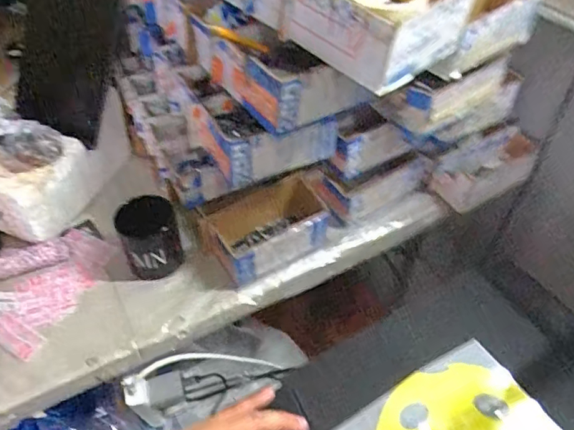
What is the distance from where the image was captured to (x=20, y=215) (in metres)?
0.713

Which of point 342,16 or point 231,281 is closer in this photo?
point 342,16

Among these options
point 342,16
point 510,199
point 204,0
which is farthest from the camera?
point 510,199

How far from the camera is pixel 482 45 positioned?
0.606 m

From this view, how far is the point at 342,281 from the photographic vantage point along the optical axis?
90.7 centimetres

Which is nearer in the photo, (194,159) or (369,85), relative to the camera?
(369,85)

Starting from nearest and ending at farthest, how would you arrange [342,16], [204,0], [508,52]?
[342,16] < [204,0] < [508,52]

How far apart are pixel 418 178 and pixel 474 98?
0.172 meters

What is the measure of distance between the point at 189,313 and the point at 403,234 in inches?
14.29

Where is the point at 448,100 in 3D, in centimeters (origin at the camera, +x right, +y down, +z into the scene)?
(20.8, -14.7, 63.0)

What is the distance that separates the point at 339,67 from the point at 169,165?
31.1cm

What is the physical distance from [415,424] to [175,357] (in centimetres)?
37.0

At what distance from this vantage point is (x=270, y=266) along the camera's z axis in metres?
0.705

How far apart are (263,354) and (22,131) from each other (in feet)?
1.700

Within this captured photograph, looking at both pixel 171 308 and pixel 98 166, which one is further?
pixel 98 166

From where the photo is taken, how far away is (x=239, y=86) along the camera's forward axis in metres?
0.582

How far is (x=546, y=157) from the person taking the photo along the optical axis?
823 millimetres

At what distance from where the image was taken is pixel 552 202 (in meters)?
0.856

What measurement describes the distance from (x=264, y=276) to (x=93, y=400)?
30.1 centimetres

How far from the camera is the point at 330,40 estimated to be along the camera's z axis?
0.502 meters

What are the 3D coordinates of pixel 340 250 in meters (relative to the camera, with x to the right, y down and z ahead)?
(0.083, 0.055, 0.755)

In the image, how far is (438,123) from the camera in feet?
2.143

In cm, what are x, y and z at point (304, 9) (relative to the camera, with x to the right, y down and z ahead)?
(1.7, -20.8, 49.4)
